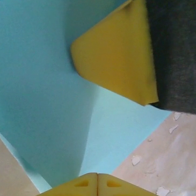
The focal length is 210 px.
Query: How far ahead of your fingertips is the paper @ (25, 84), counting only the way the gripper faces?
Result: 0.8 cm
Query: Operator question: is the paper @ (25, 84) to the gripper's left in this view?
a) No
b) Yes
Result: b) Yes
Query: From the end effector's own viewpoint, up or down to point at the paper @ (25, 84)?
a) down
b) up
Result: b) up
